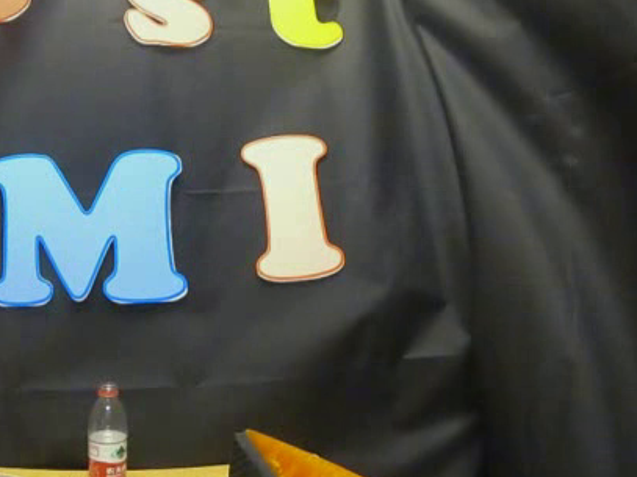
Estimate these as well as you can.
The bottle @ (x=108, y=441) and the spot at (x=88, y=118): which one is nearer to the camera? The bottle @ (x=108, y=441).
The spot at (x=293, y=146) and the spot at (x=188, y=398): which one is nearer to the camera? The spot at (x=188, y=398).
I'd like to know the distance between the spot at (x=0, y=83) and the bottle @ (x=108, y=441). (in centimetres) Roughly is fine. ~76 cm.
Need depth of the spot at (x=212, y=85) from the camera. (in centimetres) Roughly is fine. ~92 cm.
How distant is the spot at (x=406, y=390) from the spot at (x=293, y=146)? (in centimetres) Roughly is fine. ~55 cm.
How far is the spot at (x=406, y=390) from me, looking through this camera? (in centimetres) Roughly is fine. ~91 cm.
